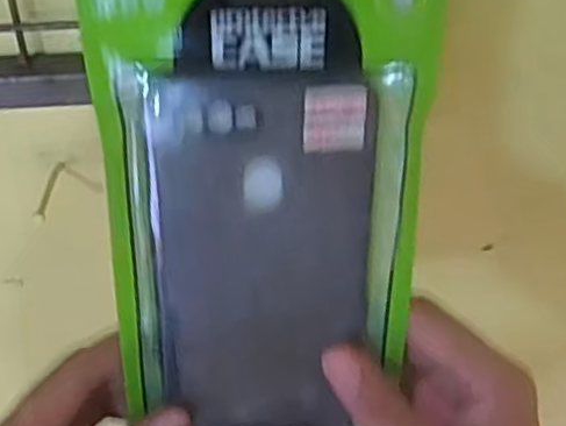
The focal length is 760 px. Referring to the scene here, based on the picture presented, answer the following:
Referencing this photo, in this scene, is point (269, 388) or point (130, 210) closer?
point (130, 210)

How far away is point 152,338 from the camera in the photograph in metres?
0.285

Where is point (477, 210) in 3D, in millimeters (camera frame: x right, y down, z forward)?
(145, -2, 574)

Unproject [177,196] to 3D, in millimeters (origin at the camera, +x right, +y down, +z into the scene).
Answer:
(-36, -6, 261)

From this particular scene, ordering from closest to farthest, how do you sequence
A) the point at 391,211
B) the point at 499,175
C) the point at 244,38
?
1. the point at 244,38
2. the point at 391,211
3. the point at 499,175

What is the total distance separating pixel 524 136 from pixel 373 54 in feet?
1.038

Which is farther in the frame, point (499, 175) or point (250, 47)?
point (499, 175)

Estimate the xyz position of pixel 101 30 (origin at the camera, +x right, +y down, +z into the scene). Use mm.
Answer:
(-55, -55, 236)

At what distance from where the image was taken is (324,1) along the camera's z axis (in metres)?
0.242

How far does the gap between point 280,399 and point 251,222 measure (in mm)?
79

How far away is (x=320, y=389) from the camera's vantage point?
0.980 ft

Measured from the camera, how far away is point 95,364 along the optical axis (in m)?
0.297

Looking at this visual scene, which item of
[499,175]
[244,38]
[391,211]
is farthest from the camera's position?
[499,175]

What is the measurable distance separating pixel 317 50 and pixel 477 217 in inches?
14.27

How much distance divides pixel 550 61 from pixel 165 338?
33.0 centimetres

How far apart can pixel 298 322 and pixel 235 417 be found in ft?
0.166

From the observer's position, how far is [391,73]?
252 mm

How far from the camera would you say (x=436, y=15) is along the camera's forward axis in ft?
0.821

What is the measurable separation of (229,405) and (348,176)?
106 millimetres

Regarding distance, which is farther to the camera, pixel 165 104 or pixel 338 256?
pixel 338 256

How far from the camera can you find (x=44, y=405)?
28.0cm

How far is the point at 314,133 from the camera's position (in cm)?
25.4

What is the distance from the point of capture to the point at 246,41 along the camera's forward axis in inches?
9.61
